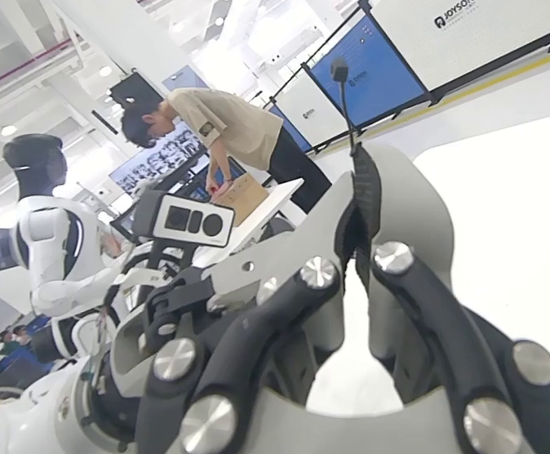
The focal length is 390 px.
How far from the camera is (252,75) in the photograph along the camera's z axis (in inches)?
231.94

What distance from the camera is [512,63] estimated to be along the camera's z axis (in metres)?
2.181

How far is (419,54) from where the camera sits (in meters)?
2.616

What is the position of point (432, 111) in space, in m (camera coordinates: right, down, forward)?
(1.314, -0.946, 2.730)

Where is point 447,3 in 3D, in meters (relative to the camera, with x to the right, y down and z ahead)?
(1.181, -1.532, 2.151)

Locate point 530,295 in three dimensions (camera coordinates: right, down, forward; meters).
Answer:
(0.219, 0.061, 0.281)

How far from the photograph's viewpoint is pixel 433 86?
275.8 centimetres

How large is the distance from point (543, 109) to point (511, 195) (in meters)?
1.692

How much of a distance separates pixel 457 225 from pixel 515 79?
223.9 cm

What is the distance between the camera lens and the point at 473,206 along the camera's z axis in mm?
432

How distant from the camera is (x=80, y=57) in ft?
17.912

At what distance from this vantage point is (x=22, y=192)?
5.417 ft

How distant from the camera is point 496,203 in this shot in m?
0.398

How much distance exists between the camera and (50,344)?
1740 mm
